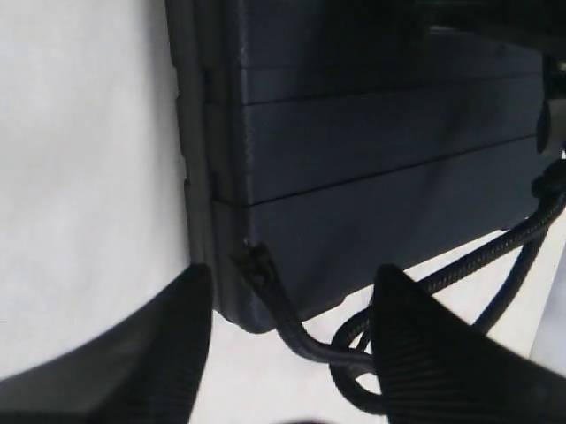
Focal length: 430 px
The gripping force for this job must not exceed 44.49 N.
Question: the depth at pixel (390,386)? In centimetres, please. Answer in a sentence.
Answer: Pixel (390,386) sits about 10.3 centimetres away.

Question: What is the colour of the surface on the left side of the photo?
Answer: The surface is white or pale grey.

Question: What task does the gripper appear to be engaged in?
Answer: The gripper appears to be handling or reaching for a flexible, rope-like item.

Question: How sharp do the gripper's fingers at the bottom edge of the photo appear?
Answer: Blurry and out of focus.

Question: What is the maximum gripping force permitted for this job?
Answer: The maximum permitted gripping force is 44.49 N.

